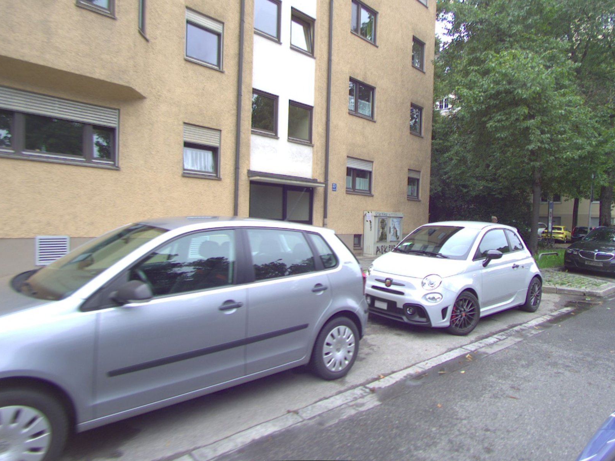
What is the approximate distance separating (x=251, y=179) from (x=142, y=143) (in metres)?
3.10

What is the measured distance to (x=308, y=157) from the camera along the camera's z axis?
40.9 ft

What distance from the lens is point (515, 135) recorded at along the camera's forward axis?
10.4 meters

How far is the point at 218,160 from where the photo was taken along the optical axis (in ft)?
33.4

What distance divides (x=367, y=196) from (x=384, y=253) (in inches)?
337

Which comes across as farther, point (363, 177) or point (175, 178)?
point (363, 177)

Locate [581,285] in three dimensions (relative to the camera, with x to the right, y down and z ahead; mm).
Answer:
(6266, 1202, 8587)

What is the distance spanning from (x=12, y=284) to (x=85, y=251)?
2.25 feet

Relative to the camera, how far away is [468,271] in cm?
515

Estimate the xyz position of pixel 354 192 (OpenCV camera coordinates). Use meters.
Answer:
(1.72, -1.33, 13.88)

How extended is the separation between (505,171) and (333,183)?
10059 mm

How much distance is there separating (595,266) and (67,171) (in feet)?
45.2

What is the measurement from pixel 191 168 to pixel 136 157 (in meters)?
1.45

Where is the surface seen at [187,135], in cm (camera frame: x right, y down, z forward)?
(-300, -232, 964)

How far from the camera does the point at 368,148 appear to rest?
14271mm

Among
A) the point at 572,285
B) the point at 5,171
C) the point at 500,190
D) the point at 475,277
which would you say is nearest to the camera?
the point at 475,277

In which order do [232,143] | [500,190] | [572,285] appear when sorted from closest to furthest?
[572,285] < [232,143] < [500,190]

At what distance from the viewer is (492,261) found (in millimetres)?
5381

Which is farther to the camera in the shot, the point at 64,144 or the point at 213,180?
the point at 64,144

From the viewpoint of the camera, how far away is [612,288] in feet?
28.0

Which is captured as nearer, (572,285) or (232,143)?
(572,285)

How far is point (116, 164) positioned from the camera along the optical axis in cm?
851

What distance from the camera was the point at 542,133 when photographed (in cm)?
988
